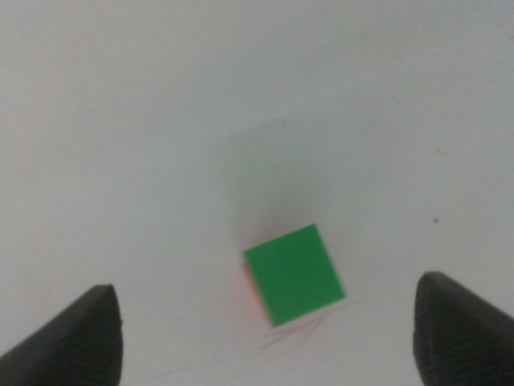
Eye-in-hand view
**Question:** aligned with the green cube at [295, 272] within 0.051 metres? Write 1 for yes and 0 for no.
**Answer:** 0

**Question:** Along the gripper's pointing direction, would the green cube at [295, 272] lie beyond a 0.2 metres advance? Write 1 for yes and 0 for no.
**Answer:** 0

